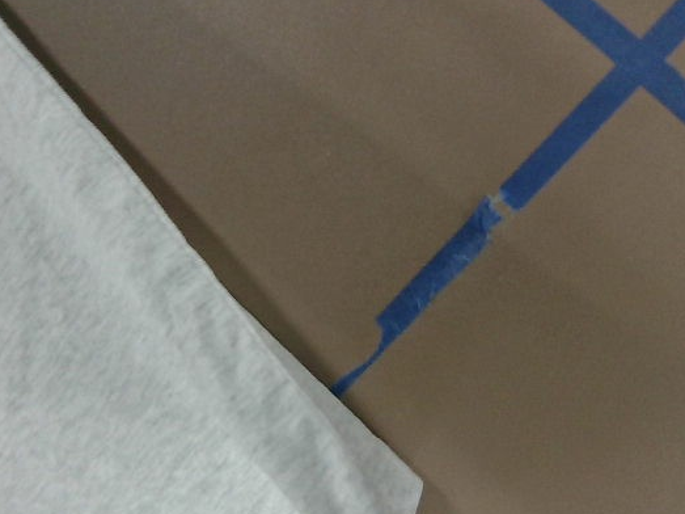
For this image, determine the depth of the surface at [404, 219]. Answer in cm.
20.8 centimeters
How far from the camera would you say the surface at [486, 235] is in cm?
20.4 centimeters
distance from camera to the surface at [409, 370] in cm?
21.1 centimeters
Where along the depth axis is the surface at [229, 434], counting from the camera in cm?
20.7 centimeters
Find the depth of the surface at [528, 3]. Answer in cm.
19.7 centimeters
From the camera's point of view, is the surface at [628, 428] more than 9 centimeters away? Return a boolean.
true
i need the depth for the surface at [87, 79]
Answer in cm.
22.1 centimeters
